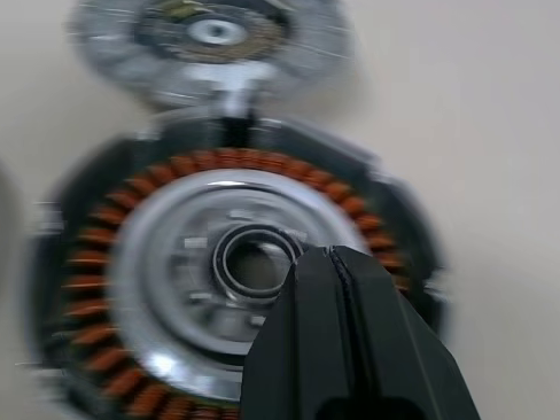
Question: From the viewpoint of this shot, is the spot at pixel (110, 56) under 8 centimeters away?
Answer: no

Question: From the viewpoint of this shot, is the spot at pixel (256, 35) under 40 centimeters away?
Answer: yes

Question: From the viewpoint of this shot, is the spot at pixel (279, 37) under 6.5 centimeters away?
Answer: no

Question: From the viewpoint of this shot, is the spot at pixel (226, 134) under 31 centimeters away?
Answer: yes

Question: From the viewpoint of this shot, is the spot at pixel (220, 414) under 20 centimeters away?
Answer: yes

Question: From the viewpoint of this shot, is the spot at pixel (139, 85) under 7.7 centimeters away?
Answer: no

